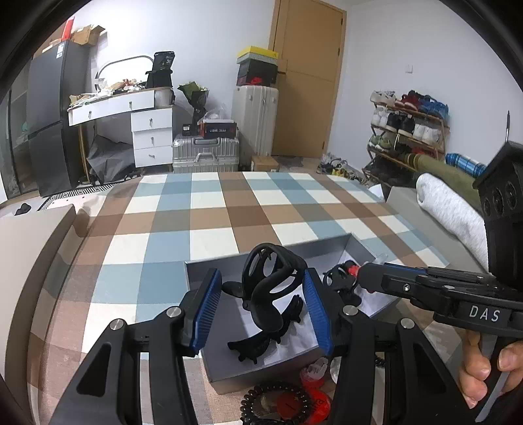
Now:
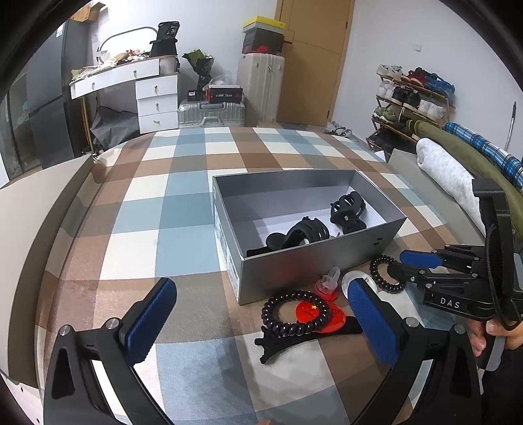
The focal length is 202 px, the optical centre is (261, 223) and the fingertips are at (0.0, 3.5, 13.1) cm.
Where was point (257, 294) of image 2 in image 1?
[237, 385]
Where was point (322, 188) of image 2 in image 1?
[312, 258]
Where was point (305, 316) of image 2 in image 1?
[286, 410]
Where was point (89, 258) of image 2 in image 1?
[71, 326]
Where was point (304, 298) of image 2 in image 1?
[286, 390]
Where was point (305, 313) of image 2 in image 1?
[287, 406]
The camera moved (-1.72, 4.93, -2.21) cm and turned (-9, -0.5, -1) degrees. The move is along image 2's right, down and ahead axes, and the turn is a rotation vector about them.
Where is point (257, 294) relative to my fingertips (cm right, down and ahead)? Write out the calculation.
In image 1: (237, 385)
Lens distortion: too large to triangulate
Estimated depth ≈ 15.4 cm
Right of the camera ≈ -0.3 cm
Down from the camera ≈ 5.7 cm
From the fingertips = (right, down, depth) − fingertips = (-0.3, 5.7, 15.4) − (0.0, 3.5, 13.1) = (-0.3, 2.2, 2.3) cm
Between the fingers? no
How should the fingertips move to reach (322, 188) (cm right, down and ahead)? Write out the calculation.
In image 1: (312, 258)
Lens distortion: too large to triangulate
Estimated depth ≈ 23.7 cm
Right of the camera ≈ 7.4 cm
Down from the camera ≈ -4.3 cm
From the fingertips = (right, down, depth) − fingertips = (7.4, -4.3, 23.7) − (0.0, 3.5, 13.1) = (7.4, -7.8, 10.6) cm
Between the fingers? no
